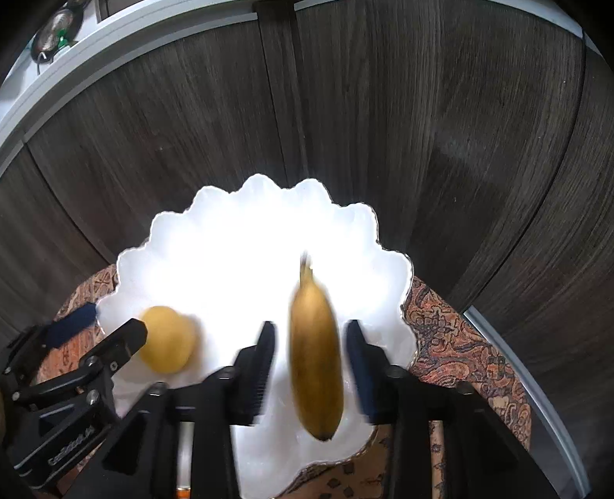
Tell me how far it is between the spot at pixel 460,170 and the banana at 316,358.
20.0 cm
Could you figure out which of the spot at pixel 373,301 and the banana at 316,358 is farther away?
The spot at pixel 373,301
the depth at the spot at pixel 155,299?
22.0 cm
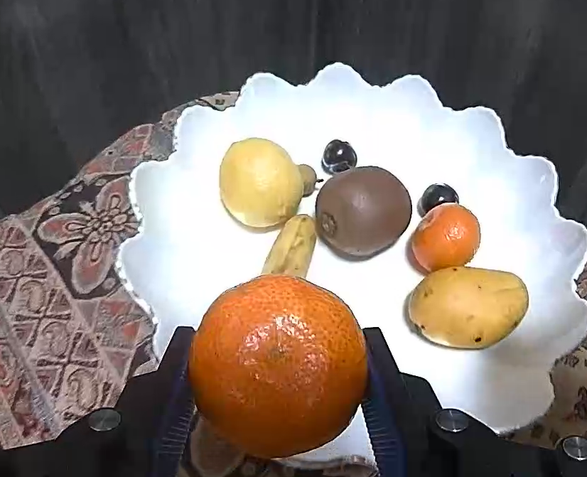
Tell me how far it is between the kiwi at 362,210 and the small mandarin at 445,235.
5.4 cm
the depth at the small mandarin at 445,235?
25.7 cm
